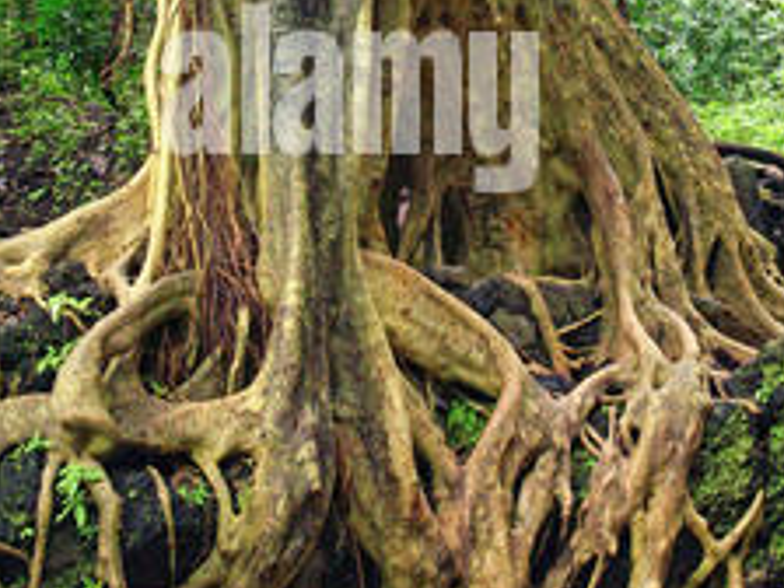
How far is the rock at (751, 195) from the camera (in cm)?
610.2
